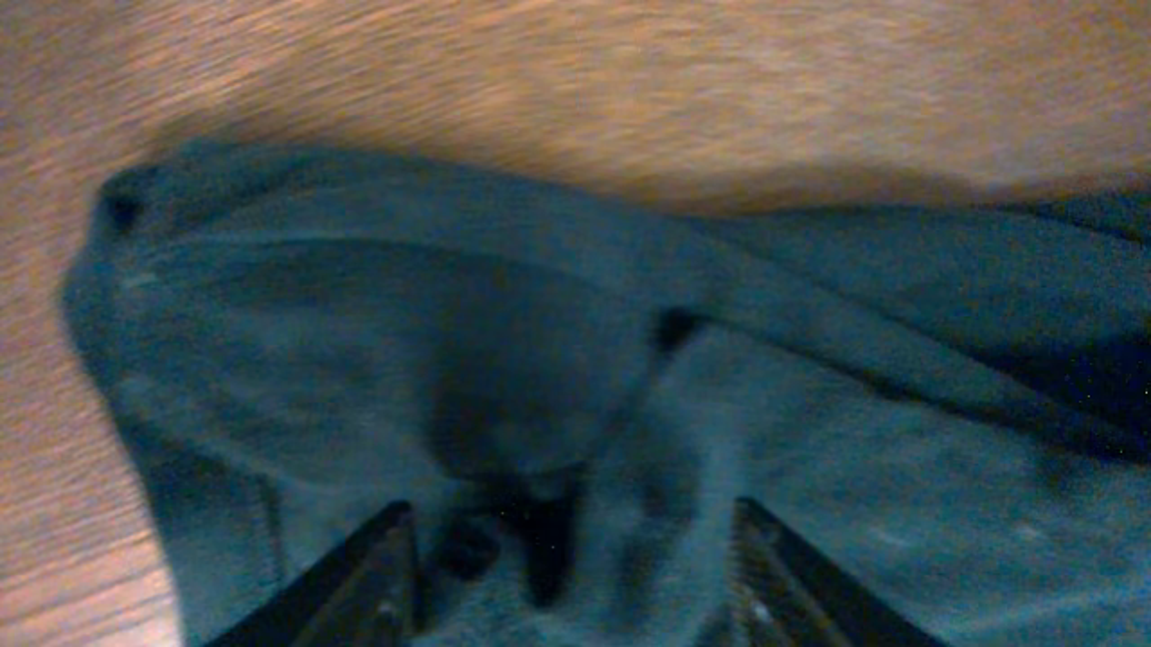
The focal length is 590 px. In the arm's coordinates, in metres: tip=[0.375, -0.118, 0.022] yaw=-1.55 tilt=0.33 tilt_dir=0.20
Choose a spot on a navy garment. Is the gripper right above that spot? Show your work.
Navy garment: pixel (382, 329)
Spot straight below the gripper: (579, 484)
Gap right in the picture ≈ -0.032 m
Gap up in the picture ≈ 0.032 m
Picture right, in the arm's axes = (cos(yaw), sin(yaw)) = (cos(-1.55), sin(-1.55)) = (0.021, -1.000)
Picture up, in the arm's axes = (-sin(yaw), cos(yaw)) = (1.000, 0.021)
Move = gap right × picture right + gap up × picture up = -0.032 × (0.021, -1.000) + 0.032 × (1.000, 0.021) = (0.031, 0.033) m
New position = tip + move = (0.375, -0.118) + (0.031, 0.033) = (0.406, -0.085) m
Distance to move = √(0.031² + 0.033²) = 0.045 m
Lined up (within 0.02 m)? 0.045 ≥ 0.02, so no
